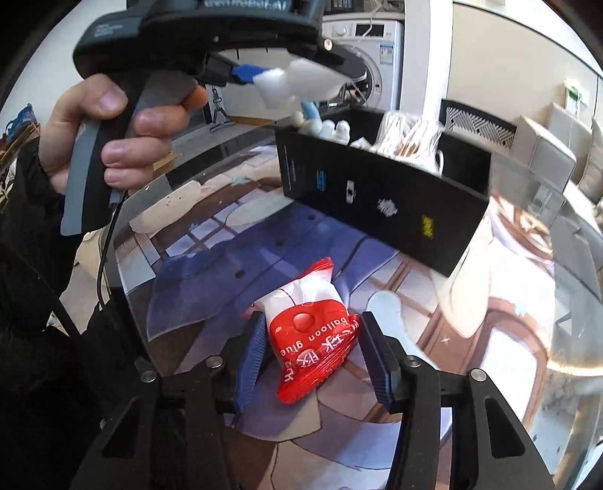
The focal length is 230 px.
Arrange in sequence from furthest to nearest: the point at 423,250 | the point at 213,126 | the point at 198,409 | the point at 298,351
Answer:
the point at 213,126, the point at 423,250, the point at 298,351, the point at 198,409

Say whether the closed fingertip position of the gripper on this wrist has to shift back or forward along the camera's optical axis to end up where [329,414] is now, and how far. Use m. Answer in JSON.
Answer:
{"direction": "back", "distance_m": 0.024}

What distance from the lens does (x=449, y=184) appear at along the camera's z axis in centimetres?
11.4

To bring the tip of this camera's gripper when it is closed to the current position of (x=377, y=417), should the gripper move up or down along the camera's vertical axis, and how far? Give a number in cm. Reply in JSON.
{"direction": "down", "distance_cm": 4.8}

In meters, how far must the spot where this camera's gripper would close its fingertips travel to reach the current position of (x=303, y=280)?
0.026

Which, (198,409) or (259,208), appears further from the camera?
(259,208)

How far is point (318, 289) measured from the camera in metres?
0.128

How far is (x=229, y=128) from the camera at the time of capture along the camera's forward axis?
1.839 m

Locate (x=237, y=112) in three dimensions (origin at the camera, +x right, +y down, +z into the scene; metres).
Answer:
(-0.719, -1.427, 1.800)

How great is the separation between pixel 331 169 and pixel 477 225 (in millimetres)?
115

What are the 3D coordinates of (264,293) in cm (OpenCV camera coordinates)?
(-3.4, 2.3, 15.9)

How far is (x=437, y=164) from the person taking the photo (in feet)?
0.581

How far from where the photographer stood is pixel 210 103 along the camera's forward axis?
1.690 meters

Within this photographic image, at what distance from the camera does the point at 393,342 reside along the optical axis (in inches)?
3.57

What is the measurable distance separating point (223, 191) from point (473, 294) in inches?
10.93

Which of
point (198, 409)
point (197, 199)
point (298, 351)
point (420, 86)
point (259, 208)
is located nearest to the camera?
point (198, 409)

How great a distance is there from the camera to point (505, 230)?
19.1 centimetres

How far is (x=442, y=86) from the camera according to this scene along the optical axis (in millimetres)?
910

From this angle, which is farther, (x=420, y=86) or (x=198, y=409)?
(x=420, y=86)

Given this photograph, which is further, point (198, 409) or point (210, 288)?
point (210, 288)

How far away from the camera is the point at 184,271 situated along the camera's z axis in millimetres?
176

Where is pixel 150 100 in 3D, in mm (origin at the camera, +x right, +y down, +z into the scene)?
(-92, -91, 82)

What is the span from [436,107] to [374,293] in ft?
4.582

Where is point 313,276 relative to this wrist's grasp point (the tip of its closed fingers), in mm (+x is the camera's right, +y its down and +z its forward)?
(-1, -28, 5)

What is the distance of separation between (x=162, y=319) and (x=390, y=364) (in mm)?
160

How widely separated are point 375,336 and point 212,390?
0.225 ft

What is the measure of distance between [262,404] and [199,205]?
21.8 cm
